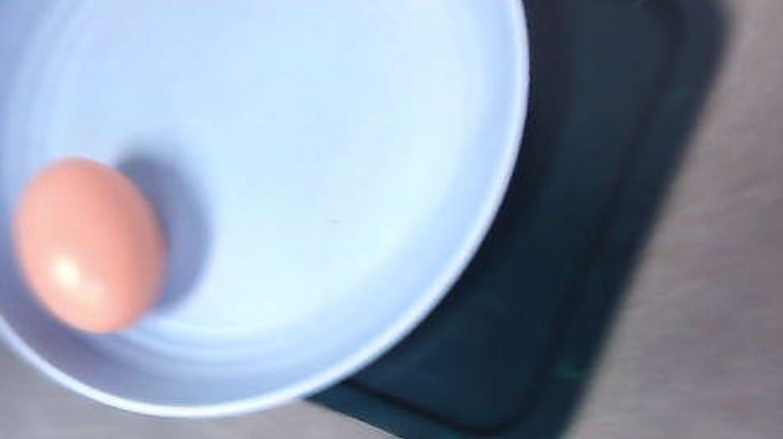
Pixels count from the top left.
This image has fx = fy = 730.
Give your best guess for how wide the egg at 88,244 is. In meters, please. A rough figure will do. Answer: 0.05
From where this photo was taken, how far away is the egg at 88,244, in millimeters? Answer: 228
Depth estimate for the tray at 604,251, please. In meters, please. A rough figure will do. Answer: 0.22
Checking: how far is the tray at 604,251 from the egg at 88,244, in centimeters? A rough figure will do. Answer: 16
